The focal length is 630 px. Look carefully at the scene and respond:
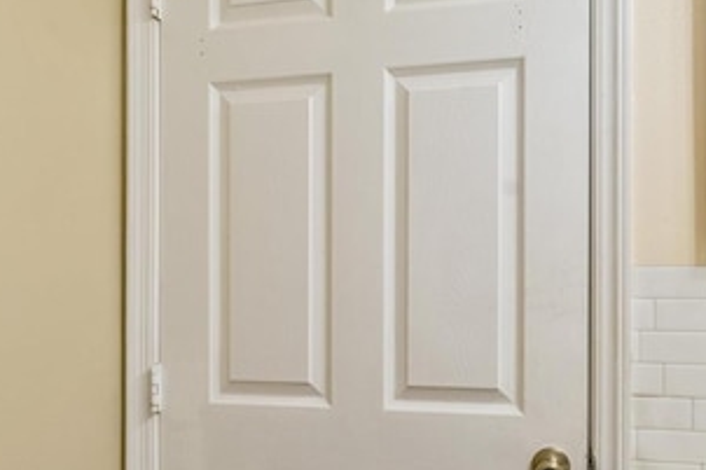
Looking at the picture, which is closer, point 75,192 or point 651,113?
point 651,113

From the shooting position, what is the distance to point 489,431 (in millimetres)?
1012

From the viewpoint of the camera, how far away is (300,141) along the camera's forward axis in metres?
1.19

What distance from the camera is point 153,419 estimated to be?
1.25 m

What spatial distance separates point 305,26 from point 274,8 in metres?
0.08

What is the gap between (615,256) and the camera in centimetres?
97

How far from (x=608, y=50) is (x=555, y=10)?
11 cm

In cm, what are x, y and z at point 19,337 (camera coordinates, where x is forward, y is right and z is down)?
(109, -52, 17)

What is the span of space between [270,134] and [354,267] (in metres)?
0.30

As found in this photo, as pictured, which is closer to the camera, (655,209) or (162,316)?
(655,209)

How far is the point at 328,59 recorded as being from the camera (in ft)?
3.88

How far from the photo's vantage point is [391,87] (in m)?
1.13

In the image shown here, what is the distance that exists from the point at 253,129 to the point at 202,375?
1.55 feet

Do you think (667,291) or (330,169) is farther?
(330,169)

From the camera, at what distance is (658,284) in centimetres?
98

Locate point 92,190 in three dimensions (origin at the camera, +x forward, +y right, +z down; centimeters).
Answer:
(125, -46, -7)

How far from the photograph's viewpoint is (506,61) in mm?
1067

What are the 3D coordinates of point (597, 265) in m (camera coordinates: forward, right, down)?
(0.98, 0.41, 0.05)

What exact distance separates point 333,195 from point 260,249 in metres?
0.17

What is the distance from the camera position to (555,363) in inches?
38.9

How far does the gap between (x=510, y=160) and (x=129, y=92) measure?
74 cm
